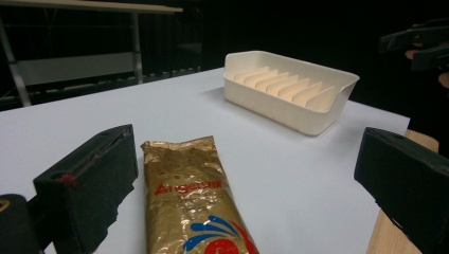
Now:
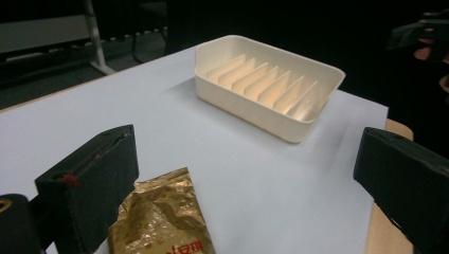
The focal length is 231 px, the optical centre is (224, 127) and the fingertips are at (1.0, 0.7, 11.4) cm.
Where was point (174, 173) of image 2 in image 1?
[200, 139]
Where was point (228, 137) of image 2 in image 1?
[250, 127]
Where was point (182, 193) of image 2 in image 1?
[207, 153]
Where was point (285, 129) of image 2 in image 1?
[302, 121]
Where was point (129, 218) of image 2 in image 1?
[162, 163]
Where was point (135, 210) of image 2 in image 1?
[167, 158]
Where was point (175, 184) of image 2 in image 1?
[201, 147]
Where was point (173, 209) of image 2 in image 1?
[199, 161]
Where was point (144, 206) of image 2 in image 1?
[175, 157]
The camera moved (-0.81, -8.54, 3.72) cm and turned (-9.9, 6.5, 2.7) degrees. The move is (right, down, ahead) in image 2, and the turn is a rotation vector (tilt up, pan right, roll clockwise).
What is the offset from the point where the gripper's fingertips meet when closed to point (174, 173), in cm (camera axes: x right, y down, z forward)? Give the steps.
In image 1: (200, 139)
Lens distortion: small
Corrected for the turn = (200, 139) rotated by (9.9, -6.5, -2.7) degrees = (172, 101)
Disparity in y = 101 − 173 = -72 px
Pixels from centre = 101 − 127 = -26 px
Depth = (focal length × move down − pixels from centre × move ahead) ÷ disparity = (231 × (-8.54) − (-26) × 3.72) ÷ (-72) = (-1972.74 − (-96.72)) ÷ (-72) = -1876.02 ÷ (-72) = 26.1 cm
Right of the camera = (x − centre x) × depth ÷ focal length = (174 − 224) × 26.1 ÷ 231 = -5.6 cm
Down from the camera = (y − centre y) × depth ÷ focal length = (173 − 127) × 26.1 ÷ 231 = 5.2 cm
From the fingertips = (right, down, depth) − fingertips = (-5.6, 5.2, 26.1) − (1.0, 0.7, 11.4) = (-6.6, 4.5, 14.7) cm
Between the fingers? no
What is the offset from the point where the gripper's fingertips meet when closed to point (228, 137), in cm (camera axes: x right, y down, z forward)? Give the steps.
In image 1: (250, 127)
Lens distortion: small
Corrected for the turn = (250, 127) rotated by (9.9, -6.5, -2.7) degrees = (223, 86)
Disparity in y = 86 − 137 = -51 px
Pixels from centre = 86 − 127 = -41 px
Depth = (focal length × move down − pixels from centre × move ahead) ÷ disparity = (231 × (-8.54) − (-41) × 3.72) ÷ (-51) = (-1972.74 − (-152.52)) ÷ (-51) = -1820.22 ÷ (-51) = 35.7 cm
Right of the camera = (x − centre x) × depth ÷ focal length = (228 − 224) × 35.7 ÷ 231 = 0.6 cm
Down from the camera = (y − centre y) × depth ÷ focal length = (137 − 127) × 35.7 ÷ 231 = 1.5 cm
From the fingertips = (right, down, depth) − fingertips = (0.6, 1.5, 35.7) − (1.0, 0.7, 11.4) = (-0.4, 0.8, 24.3) cm
Between the fingers? no
